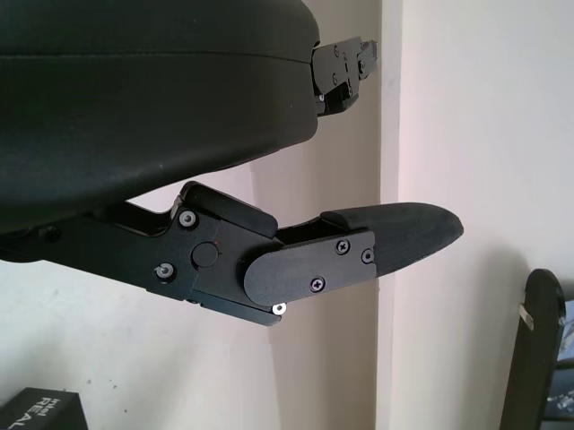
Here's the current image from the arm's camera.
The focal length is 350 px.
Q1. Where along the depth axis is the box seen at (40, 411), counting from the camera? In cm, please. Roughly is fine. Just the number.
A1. 17

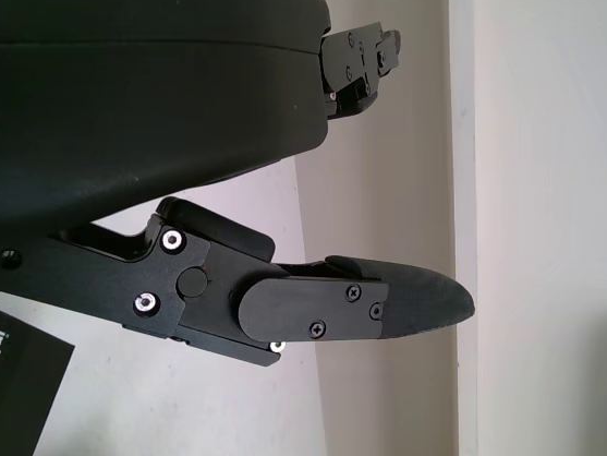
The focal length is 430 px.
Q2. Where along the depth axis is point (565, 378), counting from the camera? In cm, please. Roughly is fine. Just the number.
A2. 50

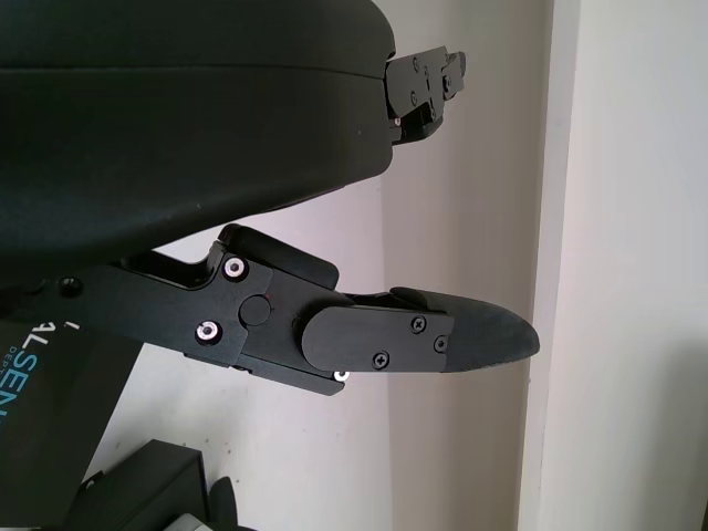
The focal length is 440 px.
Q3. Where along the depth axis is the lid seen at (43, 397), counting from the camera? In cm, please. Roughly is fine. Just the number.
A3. 14

